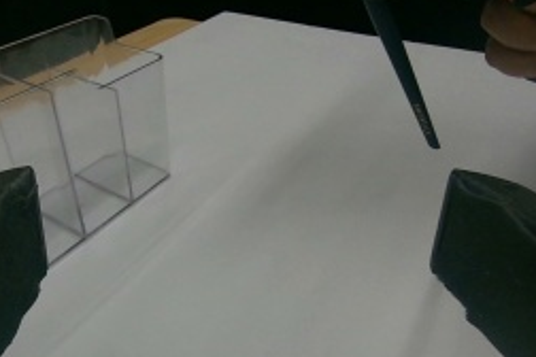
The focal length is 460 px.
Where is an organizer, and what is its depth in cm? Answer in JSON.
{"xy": [47, 105], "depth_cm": 22.0}
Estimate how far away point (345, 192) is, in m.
0.312
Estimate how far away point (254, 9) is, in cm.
107.9
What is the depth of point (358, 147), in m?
0.358
